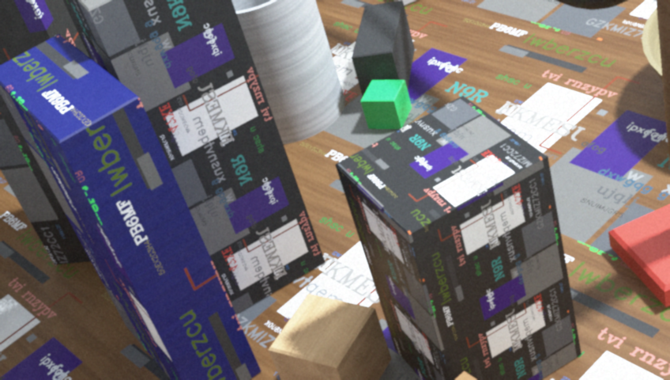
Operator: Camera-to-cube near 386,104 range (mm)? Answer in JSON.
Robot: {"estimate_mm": 702}
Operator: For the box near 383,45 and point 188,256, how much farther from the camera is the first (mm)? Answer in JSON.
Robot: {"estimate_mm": 204}
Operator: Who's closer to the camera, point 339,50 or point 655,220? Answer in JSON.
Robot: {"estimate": "point 655,220"}
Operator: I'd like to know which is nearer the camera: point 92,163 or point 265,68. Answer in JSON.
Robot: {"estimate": "point 92,163"}
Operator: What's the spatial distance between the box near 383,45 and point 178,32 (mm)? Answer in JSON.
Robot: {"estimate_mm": 231}
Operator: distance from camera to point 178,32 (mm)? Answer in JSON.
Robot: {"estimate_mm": 515}
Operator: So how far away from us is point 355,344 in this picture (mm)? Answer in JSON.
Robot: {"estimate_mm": 520}
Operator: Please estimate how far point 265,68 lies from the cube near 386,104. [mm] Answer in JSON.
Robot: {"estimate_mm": 83}
